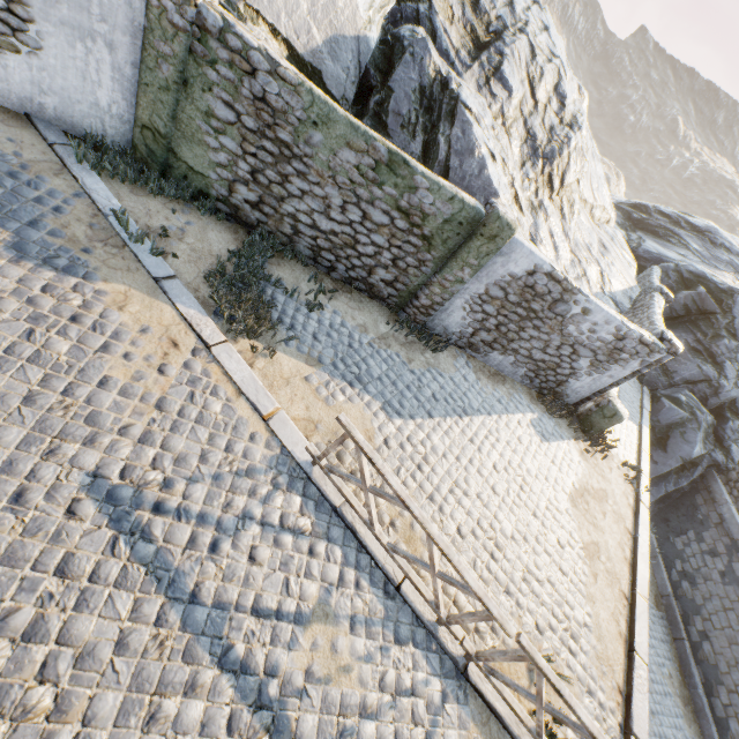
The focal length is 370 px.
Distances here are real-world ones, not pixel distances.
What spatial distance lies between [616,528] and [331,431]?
7.99 meters

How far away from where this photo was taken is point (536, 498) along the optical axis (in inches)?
322

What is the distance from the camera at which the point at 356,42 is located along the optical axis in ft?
27.3

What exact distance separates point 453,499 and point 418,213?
18.2 ft

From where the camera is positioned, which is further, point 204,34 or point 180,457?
point 204,34

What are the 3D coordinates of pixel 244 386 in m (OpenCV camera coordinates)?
(-1.95, 0.26, 5.74)

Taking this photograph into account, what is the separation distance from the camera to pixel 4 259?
16.1 feet

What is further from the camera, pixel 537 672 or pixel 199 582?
pixel 537 672

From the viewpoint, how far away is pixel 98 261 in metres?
5.64

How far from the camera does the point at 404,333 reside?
8938 millimetres

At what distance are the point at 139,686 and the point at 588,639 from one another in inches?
286

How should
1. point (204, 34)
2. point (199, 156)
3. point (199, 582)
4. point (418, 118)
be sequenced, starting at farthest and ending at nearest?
point (418, 118) → point (199, 156) → point (204, 34) → point (199, 582)

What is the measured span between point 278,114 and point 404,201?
2633 millimetres

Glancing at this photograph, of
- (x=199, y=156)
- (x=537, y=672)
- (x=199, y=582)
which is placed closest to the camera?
(x=199, y=582)

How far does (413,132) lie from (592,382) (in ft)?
26.5

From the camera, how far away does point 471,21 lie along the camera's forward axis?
12078 mm

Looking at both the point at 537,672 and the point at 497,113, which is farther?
the point at 497,113

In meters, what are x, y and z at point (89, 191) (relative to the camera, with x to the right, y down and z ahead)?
(-4.69, -2.99, 6.18)

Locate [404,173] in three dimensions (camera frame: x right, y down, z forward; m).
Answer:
(0.65, -3.61, 6.82)

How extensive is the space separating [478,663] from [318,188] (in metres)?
8.23

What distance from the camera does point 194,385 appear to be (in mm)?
5383

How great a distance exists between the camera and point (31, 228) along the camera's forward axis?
536cm

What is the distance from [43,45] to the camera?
18.8ft
